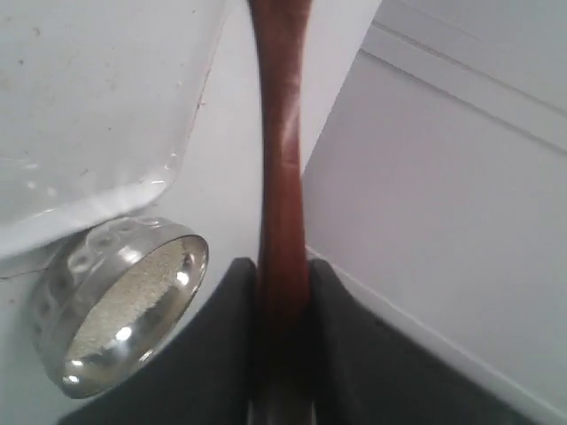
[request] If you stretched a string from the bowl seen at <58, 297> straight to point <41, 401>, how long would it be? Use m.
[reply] 0.153 m
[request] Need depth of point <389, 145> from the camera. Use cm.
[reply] 87.3 cm
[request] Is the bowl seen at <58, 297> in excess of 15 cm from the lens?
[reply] Yes
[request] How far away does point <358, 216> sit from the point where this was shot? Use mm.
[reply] 956 mm
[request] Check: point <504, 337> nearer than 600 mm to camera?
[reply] No
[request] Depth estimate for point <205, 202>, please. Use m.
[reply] 0.450 m
